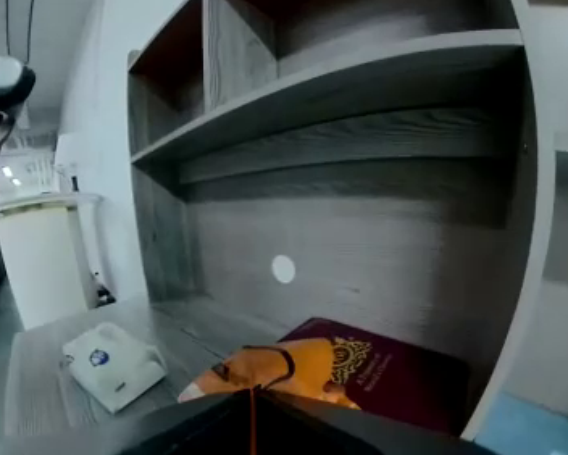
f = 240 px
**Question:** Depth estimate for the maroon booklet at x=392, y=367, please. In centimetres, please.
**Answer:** 24.0cm

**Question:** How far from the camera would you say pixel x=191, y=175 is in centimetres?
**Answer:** 54.1cm

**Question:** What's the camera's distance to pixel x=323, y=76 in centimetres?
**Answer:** 19.4cm

